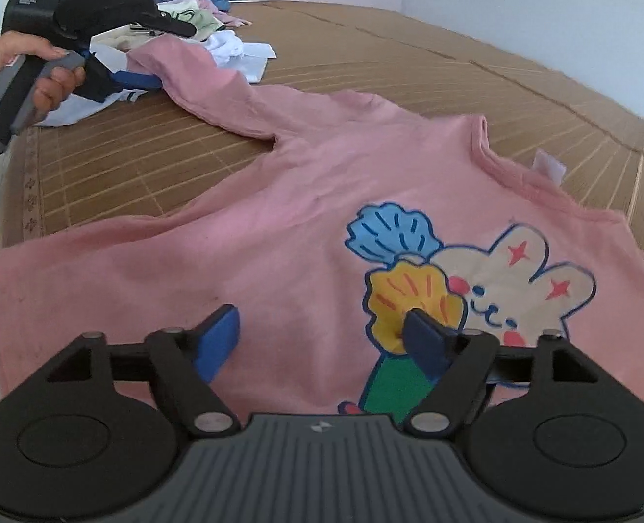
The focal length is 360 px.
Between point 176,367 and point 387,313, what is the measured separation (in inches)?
4.79

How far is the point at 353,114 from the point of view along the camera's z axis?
34.9 cm

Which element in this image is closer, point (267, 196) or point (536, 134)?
point (267, 196)

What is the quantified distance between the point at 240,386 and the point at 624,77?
5.664ft

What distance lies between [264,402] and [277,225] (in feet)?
0.357

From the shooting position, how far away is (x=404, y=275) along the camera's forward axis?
198mm

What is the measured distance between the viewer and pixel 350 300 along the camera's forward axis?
183 mm

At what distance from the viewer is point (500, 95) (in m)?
0.548

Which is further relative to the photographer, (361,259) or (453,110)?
(453,110)

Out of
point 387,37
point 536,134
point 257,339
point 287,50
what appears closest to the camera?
point 257,339

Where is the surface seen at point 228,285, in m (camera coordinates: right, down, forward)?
(-0.048, 0.012, 0.181)

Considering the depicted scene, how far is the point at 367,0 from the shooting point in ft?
4.970

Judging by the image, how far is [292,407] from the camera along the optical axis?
14.2 centimetres

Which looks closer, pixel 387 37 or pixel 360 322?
pixel 360 322

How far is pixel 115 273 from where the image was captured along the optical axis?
0.592 feet

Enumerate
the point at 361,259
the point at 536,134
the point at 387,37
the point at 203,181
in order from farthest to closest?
the point at 387,37 > the point at 536,134 > the point at 203,181 > the point at 361,259

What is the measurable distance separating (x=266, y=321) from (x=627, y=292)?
0.821 feet

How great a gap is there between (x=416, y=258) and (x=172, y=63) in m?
0.338

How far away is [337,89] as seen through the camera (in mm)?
435

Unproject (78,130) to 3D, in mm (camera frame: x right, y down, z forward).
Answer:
(-265, -135, 313)

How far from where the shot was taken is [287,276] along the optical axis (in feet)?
0.622

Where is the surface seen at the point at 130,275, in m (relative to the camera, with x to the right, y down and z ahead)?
(-0.104, 0.009, 0.180)

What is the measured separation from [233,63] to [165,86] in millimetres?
127
